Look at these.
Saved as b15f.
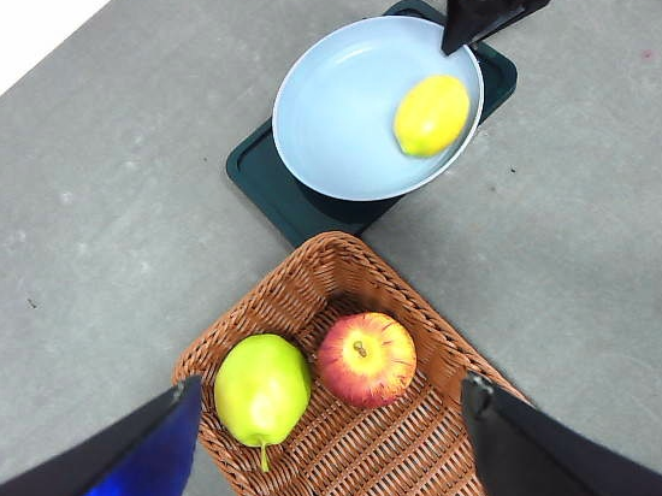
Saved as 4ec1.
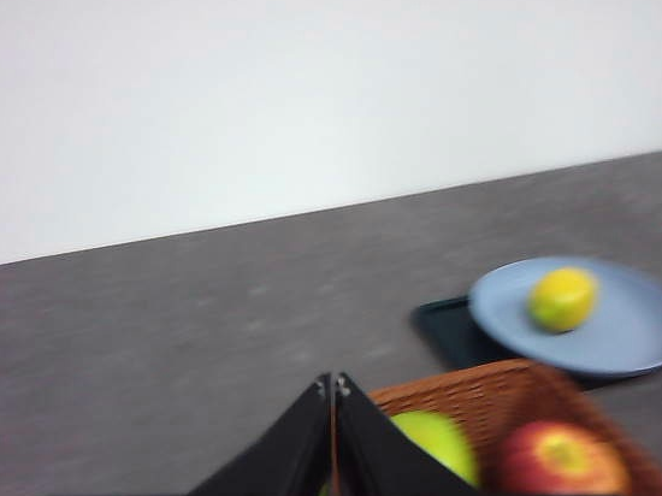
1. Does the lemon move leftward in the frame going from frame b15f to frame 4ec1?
No.
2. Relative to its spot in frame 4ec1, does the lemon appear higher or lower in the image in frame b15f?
Higher.
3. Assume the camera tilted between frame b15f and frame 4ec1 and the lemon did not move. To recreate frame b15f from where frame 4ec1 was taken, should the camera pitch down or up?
Down.
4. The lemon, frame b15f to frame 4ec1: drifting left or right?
Right.
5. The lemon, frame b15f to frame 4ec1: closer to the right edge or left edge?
Right edge.
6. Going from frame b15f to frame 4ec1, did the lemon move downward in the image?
Yes.
